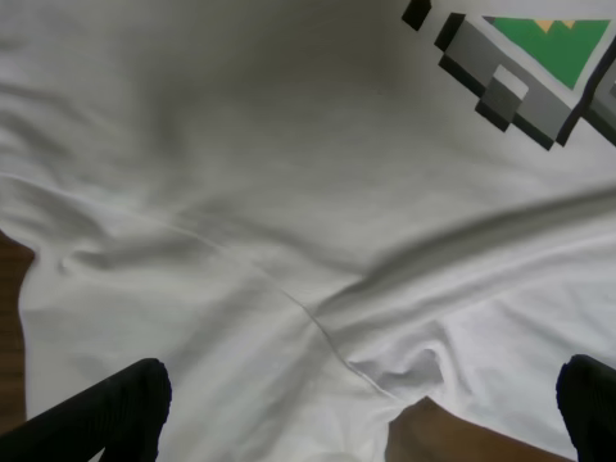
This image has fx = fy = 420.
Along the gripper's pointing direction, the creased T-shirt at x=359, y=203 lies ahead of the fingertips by 10.3 cm.
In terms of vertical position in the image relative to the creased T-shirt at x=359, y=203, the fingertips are further down.
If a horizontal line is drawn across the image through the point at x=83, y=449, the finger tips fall above it.
